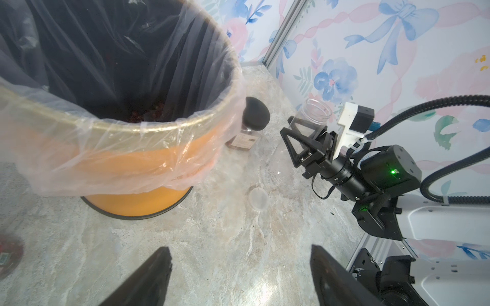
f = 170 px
I can touch the plastic bag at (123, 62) with my fingertips by moving nineteen centimetres left, nine centimetres up and twenty-five centimetres forward.
The gap from the gripper tips to the black-lidded jar is around thirty-four centimetres.
